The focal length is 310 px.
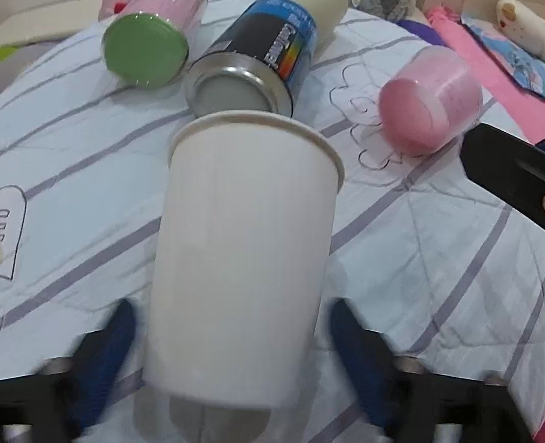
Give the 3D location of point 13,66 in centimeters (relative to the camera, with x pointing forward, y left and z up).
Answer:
(67.9, 83.8, 52.7)

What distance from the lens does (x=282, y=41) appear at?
0.528ft

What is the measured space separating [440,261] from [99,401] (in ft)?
0.558

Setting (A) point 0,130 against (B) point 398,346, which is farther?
(A) point 0,130

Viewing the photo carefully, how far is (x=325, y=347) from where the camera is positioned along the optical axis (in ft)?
0.423

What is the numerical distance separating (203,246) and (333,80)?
8.13 inches

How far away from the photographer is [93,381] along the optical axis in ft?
0.212

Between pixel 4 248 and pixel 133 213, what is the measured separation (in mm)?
81

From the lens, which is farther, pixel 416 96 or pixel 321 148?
pixel 416 96

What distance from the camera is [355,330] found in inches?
3.68

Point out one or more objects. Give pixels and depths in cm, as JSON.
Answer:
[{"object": "white paper cup", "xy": [243, 262], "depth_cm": 8.7}, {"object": "round striped cushion", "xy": [74, 170], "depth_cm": 16.0}]

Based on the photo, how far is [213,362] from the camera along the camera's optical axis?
8.1cm

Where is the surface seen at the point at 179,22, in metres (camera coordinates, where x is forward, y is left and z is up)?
(0.178, 0.059, 0.138)

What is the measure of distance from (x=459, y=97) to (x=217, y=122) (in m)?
0.168

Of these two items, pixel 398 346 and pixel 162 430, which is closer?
pixel 162 430

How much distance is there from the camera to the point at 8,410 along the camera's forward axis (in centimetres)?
4.6

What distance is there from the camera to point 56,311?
4.60 inches

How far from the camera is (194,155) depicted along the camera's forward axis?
0.099m
